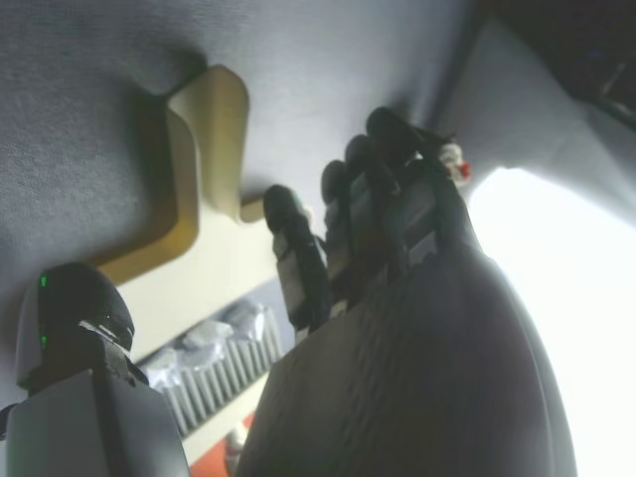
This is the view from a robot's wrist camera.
What's farther from the viewpoint: the point at (65, 225) or the point at (223, 346)? Use a full sentence.

Between the point at (223, 346) and the point at (65, 225), the one that lies farther from the camera is the point at (223, 346).

What's farther from the viewpoint: the point at (591, 220) or the point at (496, 223)? Use a full sentence.

Between the point at (496, 223) and the point at (591, 220), the one that lies farther from the camera is the point at (496, 223).

What's farther from the viewpoint: the point at (421, 97) or the point at (199, 353)? Use a full sentence.

Between the point at (199, 353) and the point at (421, 97), the one that lies farther from the camera is the point at (421, 97).

What's the 3D distance the point at (223, 346) to the point at (421, 97), in cm? Use a full sentence.

The real-world distance between the point at (223, 346) and the point at (421, 97) is approximately 27.7 centimetres.

What depth would a depth sensor at the camera report for the point at (433, 101), in cm? Use a full sentence.

Looking through the camera, the point at (433, 101) is about 32.3 centimetres away.

Say how far the point at (65, 225) is from the point at (496, 223). [cm] Use a full sentence.

The direct distance between the point at (65, 225) and the point at (496, 223) works out to 37.4 centimetres.

